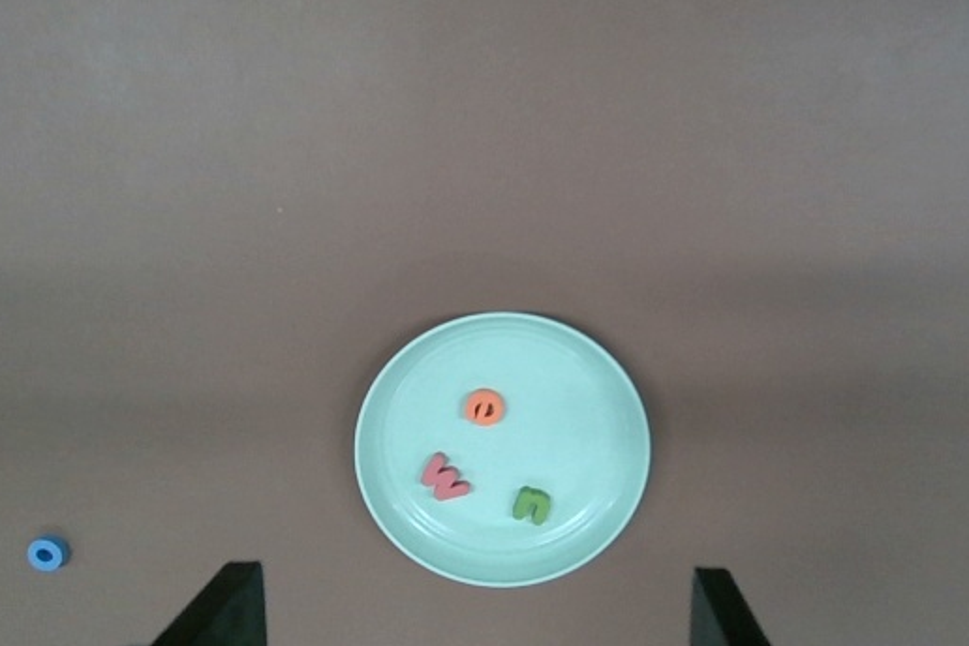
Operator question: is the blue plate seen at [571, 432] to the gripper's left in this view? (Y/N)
N
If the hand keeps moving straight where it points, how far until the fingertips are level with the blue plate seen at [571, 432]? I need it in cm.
33.6
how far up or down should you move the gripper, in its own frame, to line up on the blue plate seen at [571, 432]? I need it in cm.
down: 5.9
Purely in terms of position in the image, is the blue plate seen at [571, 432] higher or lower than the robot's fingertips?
higher
